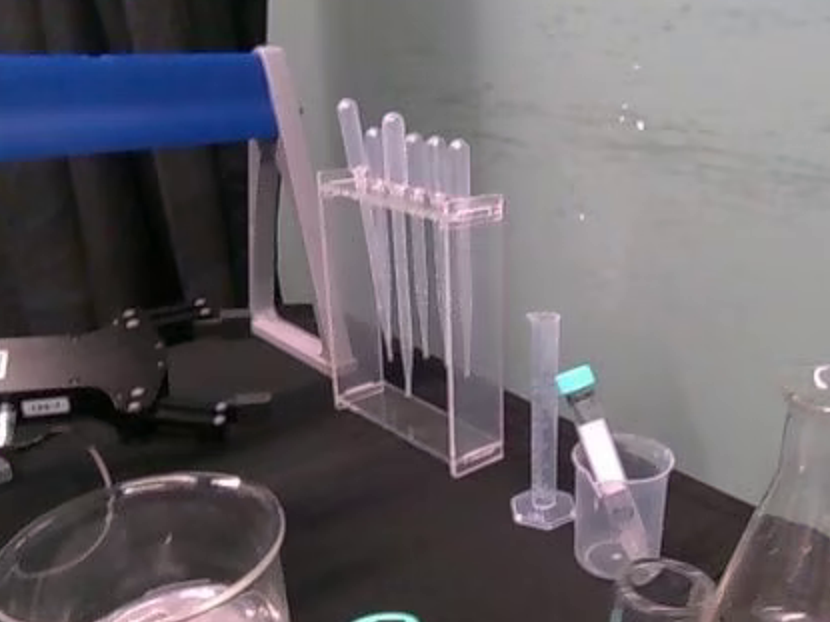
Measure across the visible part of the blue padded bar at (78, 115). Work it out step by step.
Real span ≈ 7.1 cm
Edges: (78, 54), (79, 154)
Apparent span = √((79 − 78)² + (154 − 54)²) = 100 px
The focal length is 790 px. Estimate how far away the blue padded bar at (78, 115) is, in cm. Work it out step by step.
Depth = focal length × real span ÷ apparent span = 790 × 7.1 ÷ 100 = 56.1 cm
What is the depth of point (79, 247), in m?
1.048
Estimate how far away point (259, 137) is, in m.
0.651
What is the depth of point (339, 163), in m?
1.333
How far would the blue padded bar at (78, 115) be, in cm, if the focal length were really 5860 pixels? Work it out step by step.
Depth = focal length × real span ÷ apparent span = 5860 × 7.1 ÷ 100 = 416.1 cm
